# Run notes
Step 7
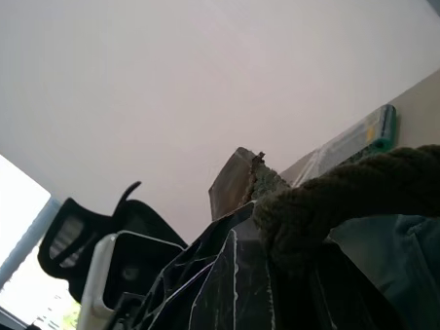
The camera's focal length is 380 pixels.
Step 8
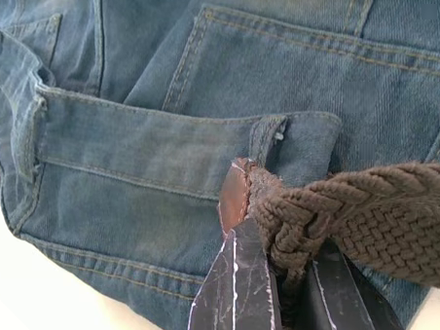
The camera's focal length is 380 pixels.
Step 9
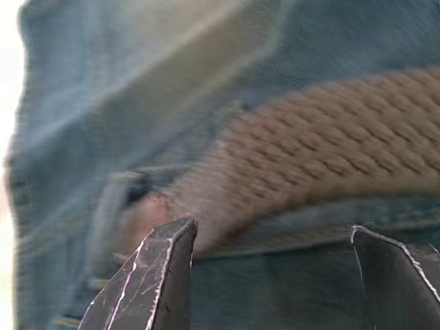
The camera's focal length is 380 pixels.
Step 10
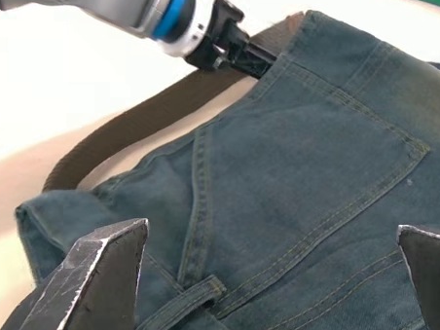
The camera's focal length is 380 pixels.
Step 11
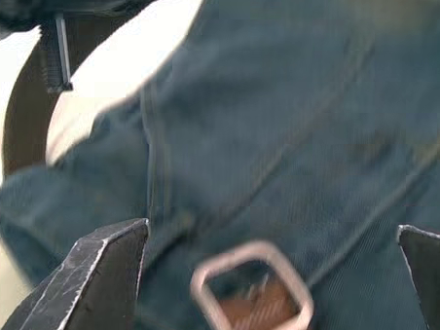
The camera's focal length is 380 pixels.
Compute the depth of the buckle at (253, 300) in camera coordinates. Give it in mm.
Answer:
Approximately 163 mm.
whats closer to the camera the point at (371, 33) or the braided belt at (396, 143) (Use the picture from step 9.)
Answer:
The braided belt at (396, 143).
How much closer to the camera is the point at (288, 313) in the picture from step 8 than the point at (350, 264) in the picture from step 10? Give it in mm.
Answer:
147 mm.
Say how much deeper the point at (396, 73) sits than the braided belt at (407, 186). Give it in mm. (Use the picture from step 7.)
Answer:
Approximately 718 mm.
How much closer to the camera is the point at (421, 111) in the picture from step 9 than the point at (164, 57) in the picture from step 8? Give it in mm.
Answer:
146 mm.
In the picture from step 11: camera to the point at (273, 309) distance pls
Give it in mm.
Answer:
Approximately 159 mm.
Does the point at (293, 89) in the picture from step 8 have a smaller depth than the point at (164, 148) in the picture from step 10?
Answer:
Yes.
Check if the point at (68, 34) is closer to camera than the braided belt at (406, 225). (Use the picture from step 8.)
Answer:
No.
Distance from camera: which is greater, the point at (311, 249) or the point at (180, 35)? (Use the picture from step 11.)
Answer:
The point at (180, 35).
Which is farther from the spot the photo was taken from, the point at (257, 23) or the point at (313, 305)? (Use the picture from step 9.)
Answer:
The point at (257, 23).
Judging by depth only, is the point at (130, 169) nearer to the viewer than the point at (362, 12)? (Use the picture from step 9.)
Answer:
No.
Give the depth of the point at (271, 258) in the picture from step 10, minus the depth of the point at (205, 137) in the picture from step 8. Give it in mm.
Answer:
32 mm.
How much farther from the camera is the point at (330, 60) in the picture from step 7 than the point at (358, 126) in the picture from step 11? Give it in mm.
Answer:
600 mm.
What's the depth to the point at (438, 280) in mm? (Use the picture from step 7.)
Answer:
Approximately 263 mm.
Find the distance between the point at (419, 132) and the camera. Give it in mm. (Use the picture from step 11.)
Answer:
Approximately 218 mm.
